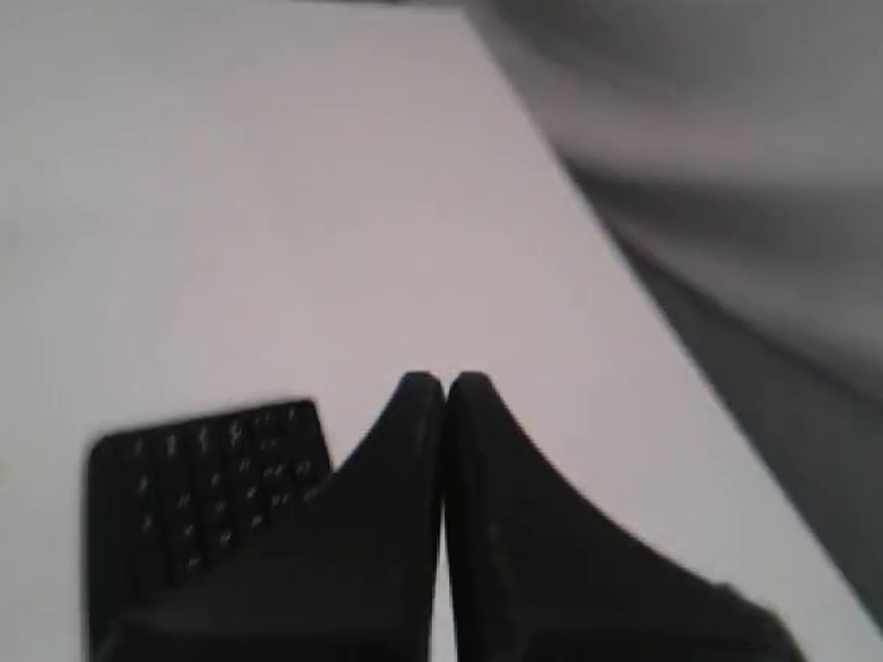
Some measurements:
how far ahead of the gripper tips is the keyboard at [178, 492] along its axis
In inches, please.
About 11.7 inches
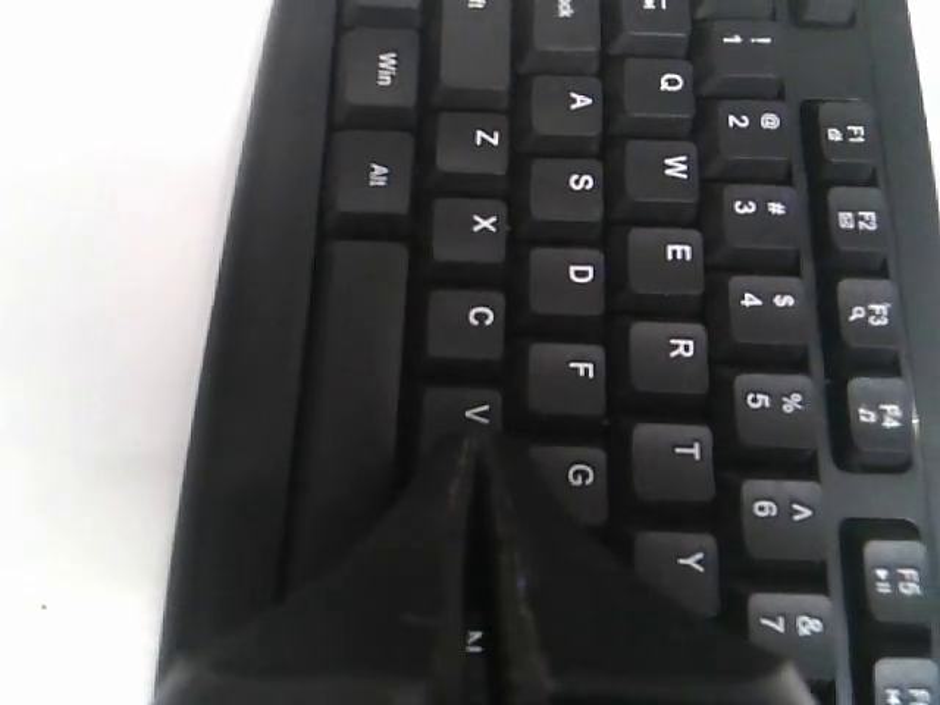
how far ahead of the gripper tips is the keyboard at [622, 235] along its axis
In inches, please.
About 1.5 inches
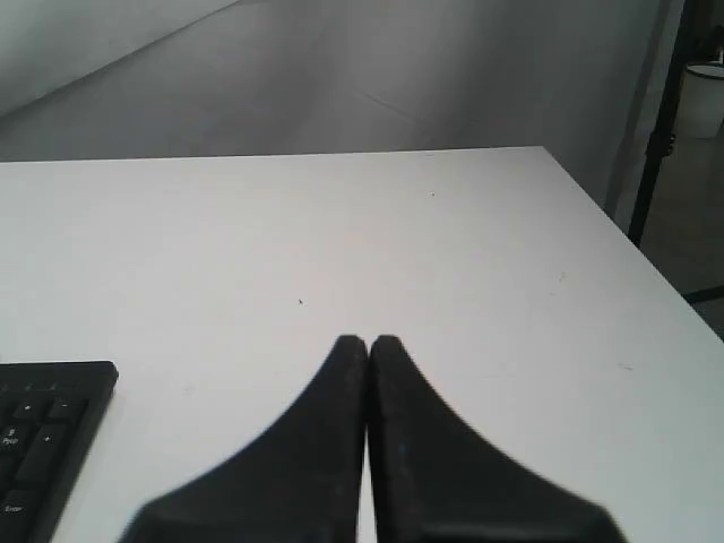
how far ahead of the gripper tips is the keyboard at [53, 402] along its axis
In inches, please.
About 6.9 inches
